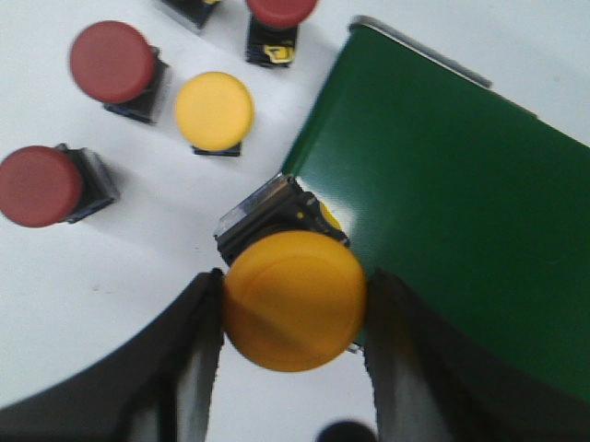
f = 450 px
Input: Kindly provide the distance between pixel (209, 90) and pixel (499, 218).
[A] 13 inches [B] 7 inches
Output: [B] 7 inches
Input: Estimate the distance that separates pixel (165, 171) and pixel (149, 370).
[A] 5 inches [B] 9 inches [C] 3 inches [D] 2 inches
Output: [B] 9 inches
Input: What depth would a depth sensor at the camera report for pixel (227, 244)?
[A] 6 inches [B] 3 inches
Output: [A] 6 inches
